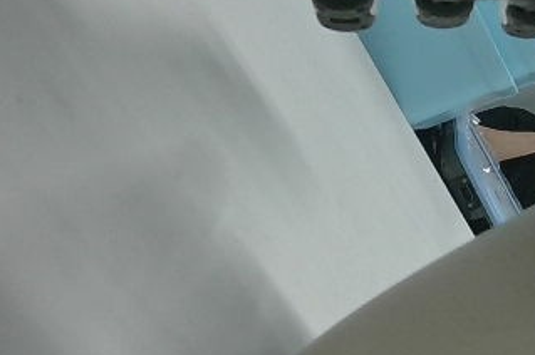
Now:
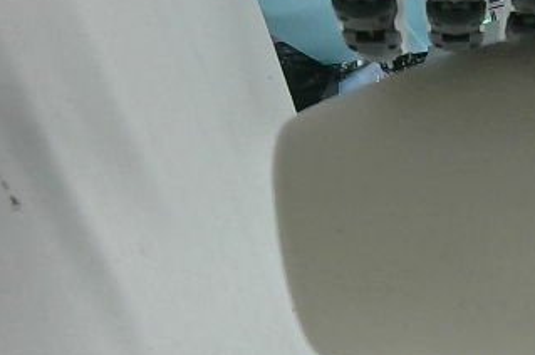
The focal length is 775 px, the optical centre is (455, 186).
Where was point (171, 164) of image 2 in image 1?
hidden
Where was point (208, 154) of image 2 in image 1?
hidden
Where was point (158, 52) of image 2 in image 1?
[401, 219]
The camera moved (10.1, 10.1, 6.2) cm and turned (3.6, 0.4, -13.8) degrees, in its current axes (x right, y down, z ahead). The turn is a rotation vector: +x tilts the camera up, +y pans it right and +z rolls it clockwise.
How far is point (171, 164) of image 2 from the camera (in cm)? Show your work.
Same point in image 1: hidden, so can't triangulate
Estimated depth ≈ 35.6 cm
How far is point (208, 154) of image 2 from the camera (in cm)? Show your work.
Same point in image 1: hidden, so can't triangulate
Estimated depth ≈ 39.7 cm
